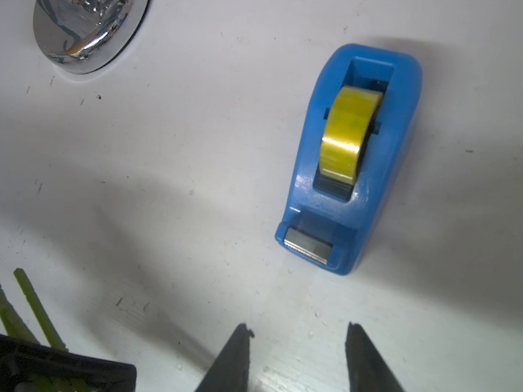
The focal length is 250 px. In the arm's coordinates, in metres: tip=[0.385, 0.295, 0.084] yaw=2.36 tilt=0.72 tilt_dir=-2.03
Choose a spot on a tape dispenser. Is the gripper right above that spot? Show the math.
Tape dispenser: at (348, 210)
Spot straight below the gripper: (329, 302)
Error right in the image ~ 0.017 m
Error up in the image ~ 0.051 m
Image right, in the arm's axes = (cos(yaw), sin(yaw)) = (cos(2.36), sin(2.36)) = (-0.710, 0.704)
Image up, in the arm's axes = (-sin(yaw), cos(yaw)) = (-0.704, -0.710)
Move = error right * image right + error up * image up = 0.017 * (-0.710, 0.704) + 0.051 * (-0.704, -0.710) = (-0.048, -0.024) m
Target = tip + move = (0.385, 0.295) + (-0.048, -0.024) = (0.337, 0.271) m
Distance to move = sqrt((-0.048)**2 + (-0.024)**2) = 0.054 m
Lined up (within 0.02 m)? 0.054 >= 0.02, so no
